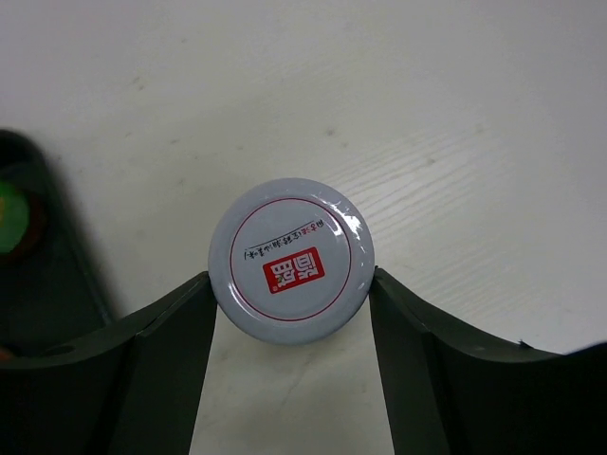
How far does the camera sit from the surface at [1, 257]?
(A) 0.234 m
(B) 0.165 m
A
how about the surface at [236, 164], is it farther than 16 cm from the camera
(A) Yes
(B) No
A
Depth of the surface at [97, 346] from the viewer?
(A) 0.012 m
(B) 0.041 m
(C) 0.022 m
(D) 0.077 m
D
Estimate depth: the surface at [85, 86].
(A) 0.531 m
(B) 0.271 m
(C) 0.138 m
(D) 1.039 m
B
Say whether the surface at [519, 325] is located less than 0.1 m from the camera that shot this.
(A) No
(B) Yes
A
